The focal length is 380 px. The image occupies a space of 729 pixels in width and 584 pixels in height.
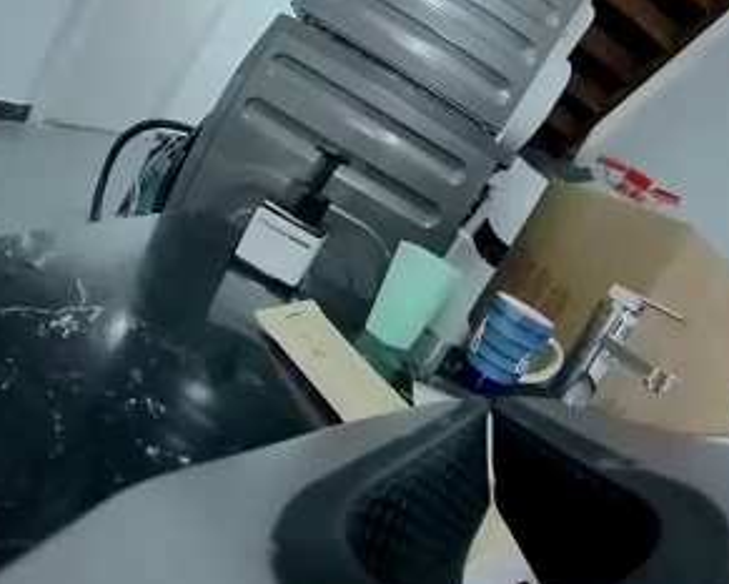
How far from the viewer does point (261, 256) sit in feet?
1.180

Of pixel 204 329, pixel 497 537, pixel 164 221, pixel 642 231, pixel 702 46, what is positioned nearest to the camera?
pixel 497 537

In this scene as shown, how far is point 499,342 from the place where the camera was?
37.0 cm

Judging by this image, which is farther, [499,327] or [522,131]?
[522,131]

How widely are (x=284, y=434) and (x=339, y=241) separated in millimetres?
517

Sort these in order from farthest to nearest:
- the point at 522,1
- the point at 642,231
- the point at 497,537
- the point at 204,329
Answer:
the point at 522,1
the point at 642,231
the point at 204,329
the point at 497,537

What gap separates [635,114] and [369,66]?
186.3 cm

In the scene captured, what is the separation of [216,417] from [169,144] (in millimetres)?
1407

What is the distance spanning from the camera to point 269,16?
105.20 inches

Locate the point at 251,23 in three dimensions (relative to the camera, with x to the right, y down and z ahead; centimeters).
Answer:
(-100.1, -199.1, 256.2)

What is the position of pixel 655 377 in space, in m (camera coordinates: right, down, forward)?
(0.274, 0.098, 0.300)

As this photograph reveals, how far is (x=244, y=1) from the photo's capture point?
2313 millimetres

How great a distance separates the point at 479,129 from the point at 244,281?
50.4 centimetres

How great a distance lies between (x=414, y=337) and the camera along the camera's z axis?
1.264ft

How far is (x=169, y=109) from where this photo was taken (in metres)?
2.455

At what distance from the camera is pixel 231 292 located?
0.314 metres

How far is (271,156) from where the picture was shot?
671mm

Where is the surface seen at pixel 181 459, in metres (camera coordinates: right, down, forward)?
(-0.079, 0.071, 0.162)

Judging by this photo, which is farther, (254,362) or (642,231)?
(642,231)

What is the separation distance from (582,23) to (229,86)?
0.784 metres

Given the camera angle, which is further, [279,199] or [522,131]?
[522,131]

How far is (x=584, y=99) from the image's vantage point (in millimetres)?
1642

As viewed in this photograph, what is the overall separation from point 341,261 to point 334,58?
0.366 metres
